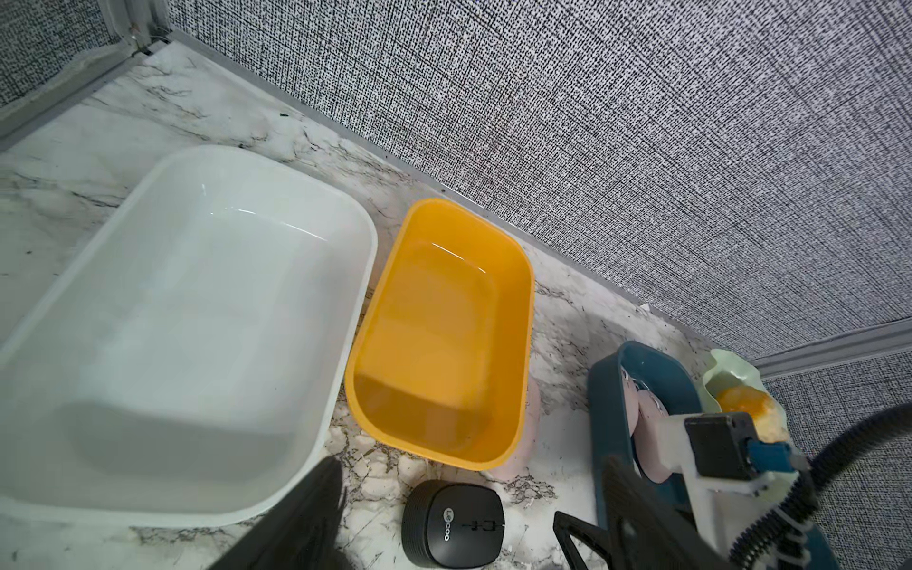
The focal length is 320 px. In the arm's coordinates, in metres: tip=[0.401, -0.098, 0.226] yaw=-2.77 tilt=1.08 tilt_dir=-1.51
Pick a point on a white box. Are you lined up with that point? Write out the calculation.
White box: pixel (197, 322)
Going straight down, the gripper lands at: (335, 483)
Error right in the image ≈ -0.125 m
Error up in the image ≈ 0.103 m
Image right, in the arm's axes = (cos(yaw), sin(yaw)) = (cos(-2.77), sin(-2.77)) = (-0.932, -0.363)
Image up, in the arm's axes = (-sin(yaw), cos(yaw)) = (0.363, -0.932)
Move = error right × image right + error up × image up = -0.125 × (-0.932, -0.363) + 0.103 × (0.363, -0.932) = (0.154, -0.051) m
Target = tip + move = (0.401, -0.098) + (0.154, -0.051) = (0.555, -0.149) m
Distance to move = √(0.154² + (-0.051)²) = 0.162 m
Lined up (within 0.02 m)? 0.162 ≥ 0.02, so no
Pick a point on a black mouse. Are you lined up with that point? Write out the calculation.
Black mouse: pixel (451, 523)
Going straight down, the gripper lands at: (335, 483)
Error right in the image ≈ 0.088 m
Error up in the image ≈ -0.027 m
Image right, in the arm's axes = (cos(yaw), sin(yaw)) = (cos(-2.77), sin(-2.77)) = (-0.932, -0.363)
Image up, in the arm's axes = (-sin(yaw), cos(yaw)) = (0.363, -0.932)
Move = error right × image right + error up × image up = 0.088 × (-0.932, -0.363) + (-0.027) × (0.363, -0.932) = (-0.092, -0.007) m
Target = tip + move = (0.401, -0.098) + (-0.092, -0.007) = (0.309, -0.105) m
Distance to move = √((-0.092)² + (-0.007)²) = 0.092 m
Lined up (within 0.02 m)? 0.092 ≥ 0.02, so no
